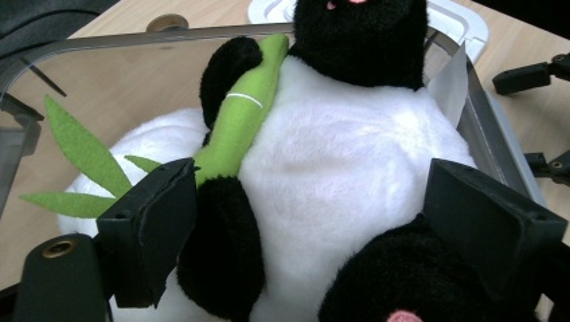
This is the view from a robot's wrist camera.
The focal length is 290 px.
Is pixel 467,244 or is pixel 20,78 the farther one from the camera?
pixel 20,78
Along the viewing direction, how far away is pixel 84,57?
roughly 156 mm
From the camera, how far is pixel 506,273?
roughly 63 mm
